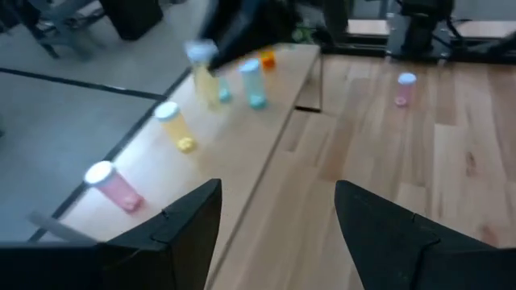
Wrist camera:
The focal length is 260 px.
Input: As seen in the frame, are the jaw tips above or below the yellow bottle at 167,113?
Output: In the frame, the jaw tips are below the yellow bottle at 167,113.
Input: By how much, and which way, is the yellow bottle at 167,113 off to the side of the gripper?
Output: About 11.4 cm left.
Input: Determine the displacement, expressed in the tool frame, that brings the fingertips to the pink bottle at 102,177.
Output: You'd move 15.7 cm left, 5.4 cm down and 12.1 cm forward.
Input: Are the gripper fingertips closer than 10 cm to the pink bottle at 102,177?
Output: no
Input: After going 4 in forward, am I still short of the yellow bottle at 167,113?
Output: yes
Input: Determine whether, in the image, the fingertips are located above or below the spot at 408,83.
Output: The fingertips appear below the spot at 408,83 in the image.
